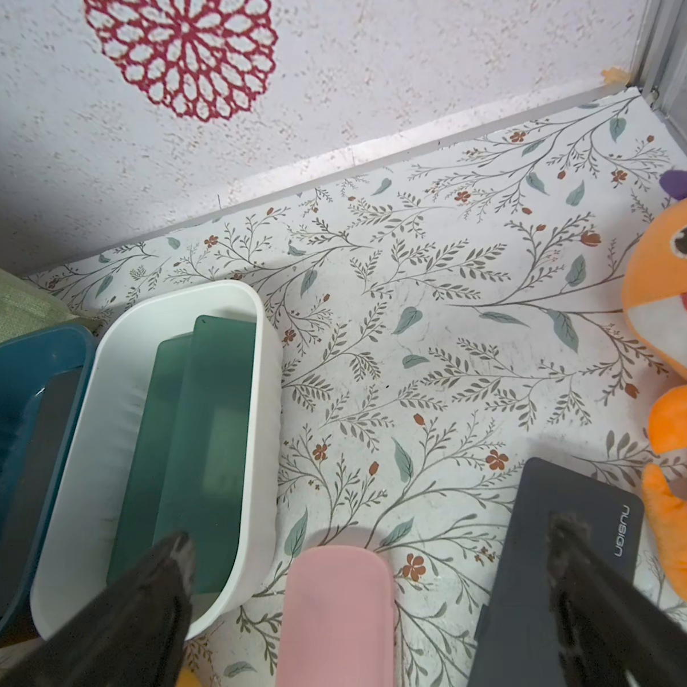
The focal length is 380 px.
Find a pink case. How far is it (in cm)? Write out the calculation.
Pixel: (338, 599)
Edge pixels: (283, 616), (393, 616)
Size in pixels = 393 - 283 = 110 px
Actual size ≈ 7.6 cm
Depth = focal length × actual size / size in pixels = 380 × 7.6 / 110 = 26.3 cm
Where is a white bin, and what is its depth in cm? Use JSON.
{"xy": [71, 578], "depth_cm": 27.4}
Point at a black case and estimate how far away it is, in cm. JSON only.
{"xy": [517, 626], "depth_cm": 22.2}
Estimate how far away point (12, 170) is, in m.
0.459
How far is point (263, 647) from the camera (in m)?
0.270
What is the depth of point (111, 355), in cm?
34.8
